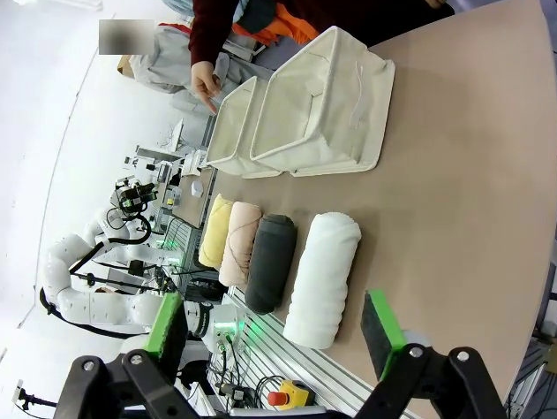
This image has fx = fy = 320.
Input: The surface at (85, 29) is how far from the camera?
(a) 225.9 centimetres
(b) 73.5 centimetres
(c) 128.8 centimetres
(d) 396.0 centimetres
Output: (d) 396.0 centimetres
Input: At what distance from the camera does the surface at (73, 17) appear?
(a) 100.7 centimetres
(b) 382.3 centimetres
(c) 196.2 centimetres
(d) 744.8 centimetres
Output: (b) 382.3 centimetres
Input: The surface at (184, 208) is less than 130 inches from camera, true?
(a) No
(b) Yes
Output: (b) Yes
